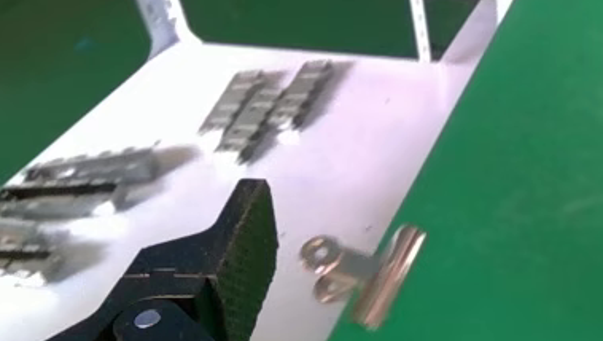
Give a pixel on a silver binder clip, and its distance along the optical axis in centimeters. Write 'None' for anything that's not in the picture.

x=365, y=270, 41.2 cm

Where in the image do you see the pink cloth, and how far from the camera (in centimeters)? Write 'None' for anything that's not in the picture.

None

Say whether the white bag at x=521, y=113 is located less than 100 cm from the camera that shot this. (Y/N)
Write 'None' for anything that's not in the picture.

None

